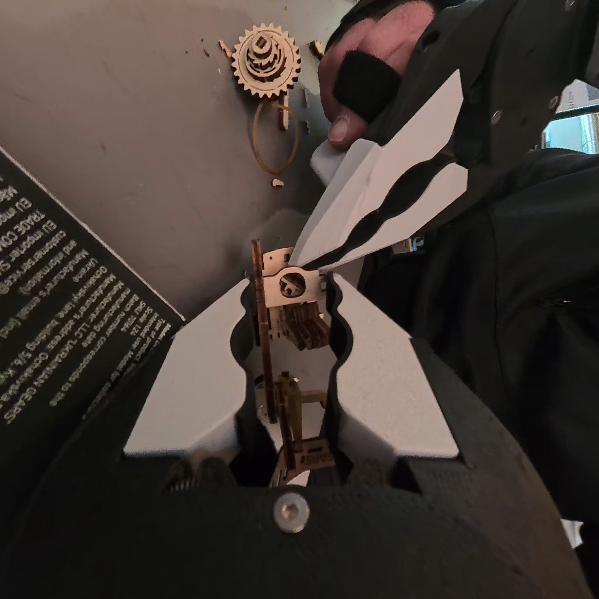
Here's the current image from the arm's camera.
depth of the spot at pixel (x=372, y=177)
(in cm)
The spot at pixel (x=372, y=177) sits about 12.6 cm away.

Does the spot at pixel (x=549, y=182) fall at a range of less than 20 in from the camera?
yes

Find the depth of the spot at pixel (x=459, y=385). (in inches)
Roughly 3.1 in.

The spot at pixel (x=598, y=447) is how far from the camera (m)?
The camera is 0.249 m from the spot at pixel (x=598, y=447).

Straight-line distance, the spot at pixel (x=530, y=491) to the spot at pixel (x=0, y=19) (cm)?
approx 16.5 cm

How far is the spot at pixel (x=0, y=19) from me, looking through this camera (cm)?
Approximately 7.7 cm.

